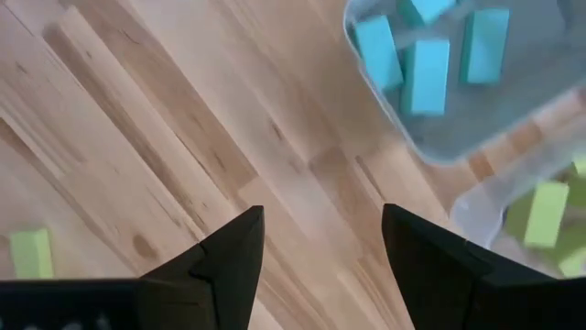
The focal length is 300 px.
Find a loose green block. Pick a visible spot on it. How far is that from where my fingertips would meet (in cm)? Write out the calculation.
Where the fingertips would meet: at (327, 216), depth ≈ 10.9 cm
Loose green block: at (29, 254), depth ≈ 31.1 cm
Forward = object depth - fingertip depth = 31.1 - 10.9 = 20.2 cm
Right of the fingertips ≈ -29.6 cm
Down from the fingertips ≈ 7.5 cm
Distance = √(forward² + right² + down²) = √(20.2² + (-29.6)² + 7.5²) = 36.6 cm
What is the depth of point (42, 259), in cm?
31.2
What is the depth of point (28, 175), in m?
0.305
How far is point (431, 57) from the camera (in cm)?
24.7
